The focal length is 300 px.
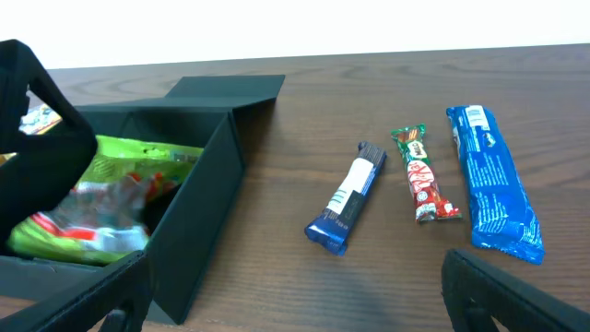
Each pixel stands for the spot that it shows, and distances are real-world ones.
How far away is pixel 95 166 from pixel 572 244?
0.461 metres

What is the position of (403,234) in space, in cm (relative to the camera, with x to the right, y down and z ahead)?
(10.0, 6.3, 26.9)

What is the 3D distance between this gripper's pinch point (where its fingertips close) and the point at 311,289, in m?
0.160

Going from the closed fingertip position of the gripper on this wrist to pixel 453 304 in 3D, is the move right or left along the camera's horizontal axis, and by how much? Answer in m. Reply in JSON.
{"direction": "right", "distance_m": 0.047}

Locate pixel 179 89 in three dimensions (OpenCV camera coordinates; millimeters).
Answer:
(-200, -132, 528)

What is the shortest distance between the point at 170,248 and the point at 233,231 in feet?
0.261

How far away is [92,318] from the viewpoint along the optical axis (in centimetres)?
7.1

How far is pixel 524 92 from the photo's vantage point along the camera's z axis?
41.7 centimetres

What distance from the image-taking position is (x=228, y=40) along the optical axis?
0.596 meters

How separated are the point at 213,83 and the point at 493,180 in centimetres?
44.6

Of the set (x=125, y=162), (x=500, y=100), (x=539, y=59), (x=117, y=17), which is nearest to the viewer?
(x=125, y=162)

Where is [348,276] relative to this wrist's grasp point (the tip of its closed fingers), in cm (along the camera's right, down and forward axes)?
(4.7, 5.7, 15.0)

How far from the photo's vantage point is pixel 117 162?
12.85 inches

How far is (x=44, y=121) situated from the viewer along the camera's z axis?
426 millimetres

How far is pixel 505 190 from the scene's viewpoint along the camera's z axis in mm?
247

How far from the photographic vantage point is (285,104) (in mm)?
455

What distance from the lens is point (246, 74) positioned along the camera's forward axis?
549 millimetres

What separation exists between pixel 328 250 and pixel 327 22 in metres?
0.442

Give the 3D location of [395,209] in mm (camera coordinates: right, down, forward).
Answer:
(100, 44, 290)

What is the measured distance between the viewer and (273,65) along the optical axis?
56.5cm

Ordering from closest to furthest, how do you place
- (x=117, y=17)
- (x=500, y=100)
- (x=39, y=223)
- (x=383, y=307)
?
(x=383, y=307) < (x=39, y=223) < (x=500, y=100) < (x=117, y=17)

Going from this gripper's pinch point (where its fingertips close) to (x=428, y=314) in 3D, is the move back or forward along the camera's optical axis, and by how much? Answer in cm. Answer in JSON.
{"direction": "forward", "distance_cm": 12.3}

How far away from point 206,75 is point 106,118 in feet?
0.856

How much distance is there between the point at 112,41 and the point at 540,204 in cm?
76.8

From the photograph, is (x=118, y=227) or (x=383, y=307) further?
(x=118, y=227)

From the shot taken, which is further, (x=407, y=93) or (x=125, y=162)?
(x=407, y=93)

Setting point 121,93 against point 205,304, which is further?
point 121,93
